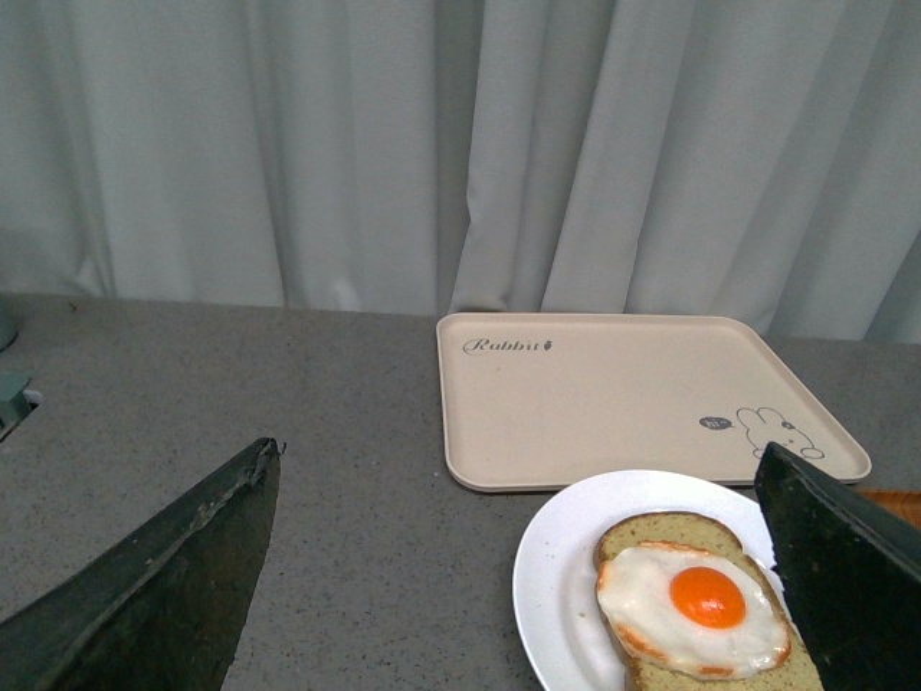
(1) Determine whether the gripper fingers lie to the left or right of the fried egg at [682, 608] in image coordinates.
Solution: Left
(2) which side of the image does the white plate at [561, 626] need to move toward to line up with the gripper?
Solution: Left
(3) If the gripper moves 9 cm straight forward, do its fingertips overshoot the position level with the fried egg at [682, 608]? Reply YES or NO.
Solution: NO
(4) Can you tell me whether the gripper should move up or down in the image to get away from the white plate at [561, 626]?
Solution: Up
